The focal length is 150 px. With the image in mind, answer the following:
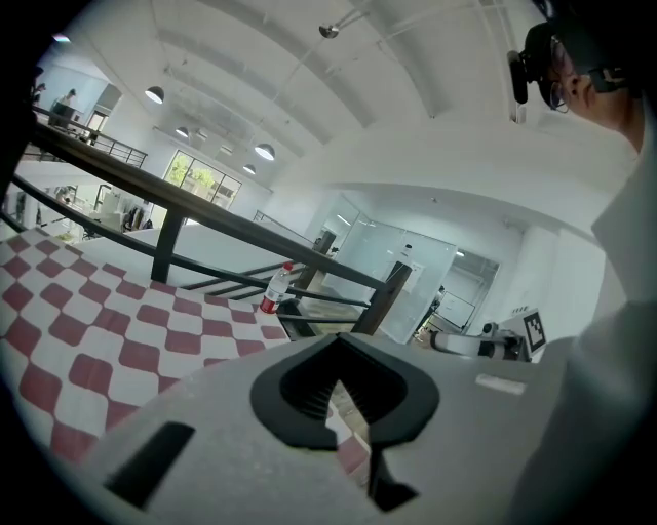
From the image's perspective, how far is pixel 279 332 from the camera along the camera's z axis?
0.517 m

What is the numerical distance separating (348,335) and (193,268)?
2.073 feet

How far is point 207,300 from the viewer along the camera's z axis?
0.427 meters

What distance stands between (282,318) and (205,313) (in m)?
0.500

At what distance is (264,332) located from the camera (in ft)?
1.541

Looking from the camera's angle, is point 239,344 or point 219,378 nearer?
point 219,378

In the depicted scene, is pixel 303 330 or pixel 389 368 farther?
pixel 303 330

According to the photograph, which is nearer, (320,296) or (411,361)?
(411,361)

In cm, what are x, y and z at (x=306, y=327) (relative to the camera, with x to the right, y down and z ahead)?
(-33.0, 90.4, 199.5)

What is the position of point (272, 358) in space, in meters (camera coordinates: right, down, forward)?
(-0.031, 0.051, 0.071)

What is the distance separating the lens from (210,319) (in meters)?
0.370

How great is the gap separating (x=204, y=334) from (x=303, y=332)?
185.4cm

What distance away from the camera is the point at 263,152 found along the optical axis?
326.3 cm

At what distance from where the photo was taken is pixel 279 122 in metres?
3.347

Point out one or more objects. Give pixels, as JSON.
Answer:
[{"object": "cloth", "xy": [82, 329]}]

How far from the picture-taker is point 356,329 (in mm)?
1503

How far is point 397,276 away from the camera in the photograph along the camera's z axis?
1.624m

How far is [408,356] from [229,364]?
0.092 metres
